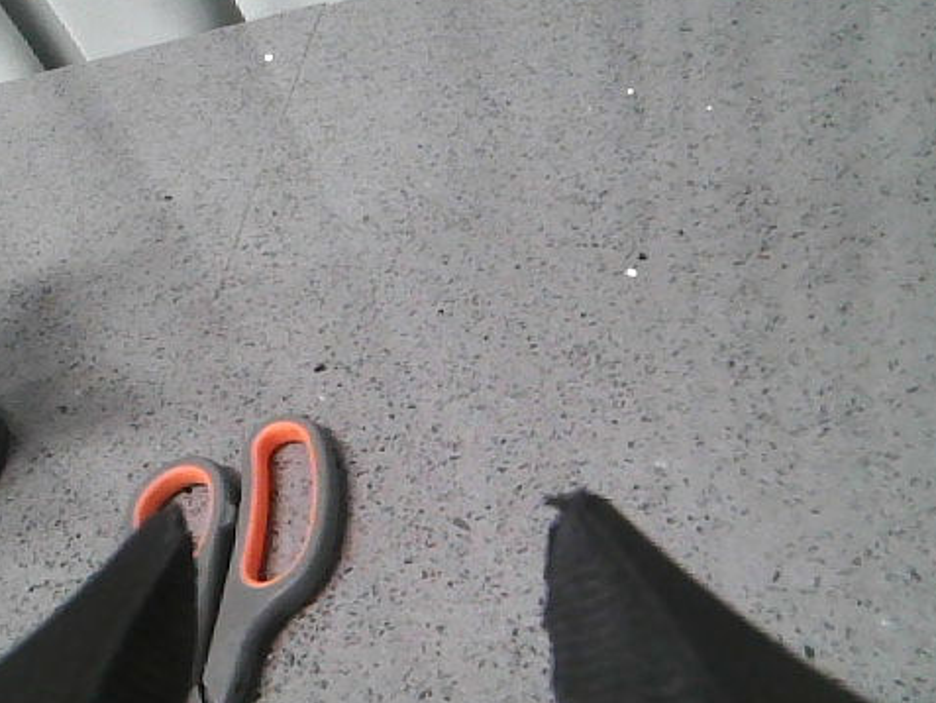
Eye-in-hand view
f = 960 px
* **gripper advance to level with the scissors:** 5.7 in
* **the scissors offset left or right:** left: 1.5 in
